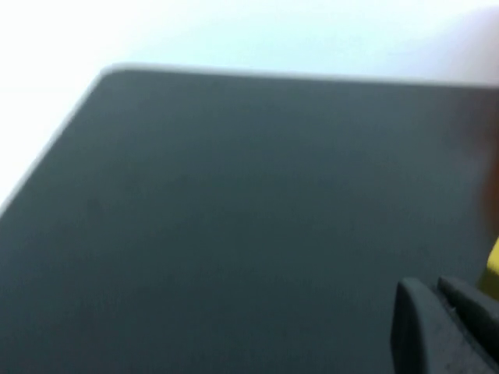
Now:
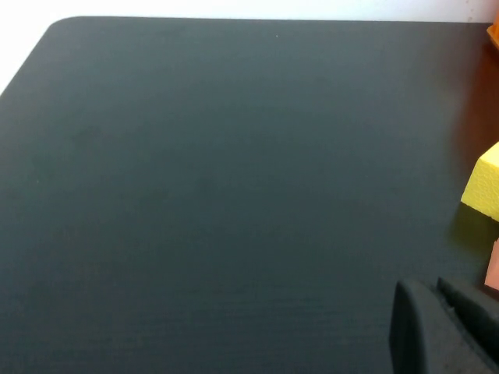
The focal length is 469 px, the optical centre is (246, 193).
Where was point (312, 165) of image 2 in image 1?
[343, 219]
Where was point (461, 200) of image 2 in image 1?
[489, 259]
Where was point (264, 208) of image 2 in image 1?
[297, 258]
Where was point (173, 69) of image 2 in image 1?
[213, 122]
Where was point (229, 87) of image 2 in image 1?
[265, 141]
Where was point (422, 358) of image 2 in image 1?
on the gripper
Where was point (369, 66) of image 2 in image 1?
[399, 125]
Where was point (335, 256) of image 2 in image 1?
[366, 309]
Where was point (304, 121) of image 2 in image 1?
[336, 176]
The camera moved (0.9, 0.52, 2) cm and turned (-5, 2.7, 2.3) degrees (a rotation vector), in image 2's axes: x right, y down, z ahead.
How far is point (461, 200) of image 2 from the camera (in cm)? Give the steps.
Match in image 1: (489, 259)
Lens distortion: small
Without the rotation = (489, 259) rotated by (5, -2.7, -2.3) degrees = (461, 208)
Parallax in y = 208 - 200 = 8 px, too small to triangulate
Depth ≈ 29.8 cm
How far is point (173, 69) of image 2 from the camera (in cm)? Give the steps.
Match in image 1: (213, 122)
Lens distortion: small
Without the rotation = (213, 122) rotated by (5, -2.7, -2.3) degrees = (186, 81)
Parallax in x = 186 - 173 = 13 px
Pixels from centre = 186 - 246 = -60 px
Depth = (focal length · move right - pixels from centre · move ahead) / parallax = (469 · 0.9 - (-60) · 2) / 13 = (422.1 - (-120)) / 13 = 542.1 / 13 = 41.7 cm
